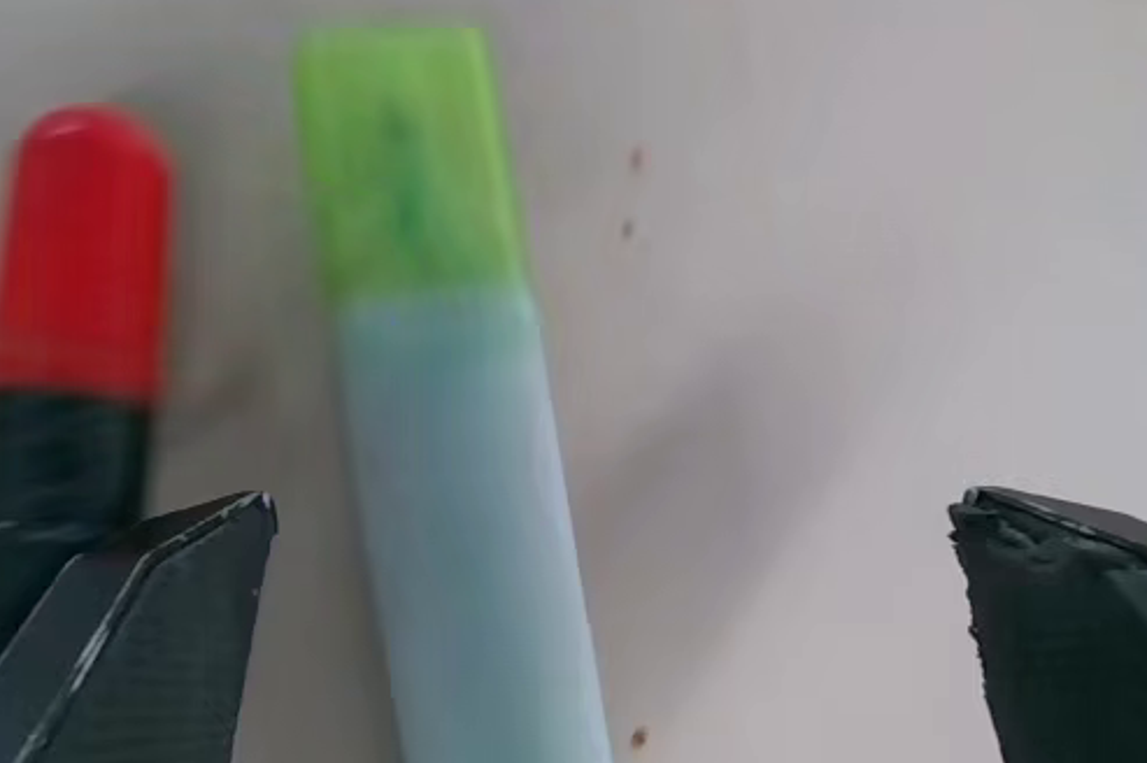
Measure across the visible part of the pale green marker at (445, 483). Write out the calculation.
Real size ≈ 2.6 cm
Opposite edges: (358, 498), (562, 465)
Apparent size = sqrt((562 - 358)^2 + (498 - 465)^2) = 207 px
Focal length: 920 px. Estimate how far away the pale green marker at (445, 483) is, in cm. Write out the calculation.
Distance from the camera = focal length * real size / apparent size = 920 * 2.6 / 207 = 11.6 cm
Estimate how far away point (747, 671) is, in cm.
13.0
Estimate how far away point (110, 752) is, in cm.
6.3
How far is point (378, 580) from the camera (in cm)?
11.0
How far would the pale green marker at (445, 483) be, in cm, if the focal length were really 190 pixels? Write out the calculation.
Distance from the camera = focal length * real size / apparent size = 190 * 2.6 / 207 = 2.4 cm
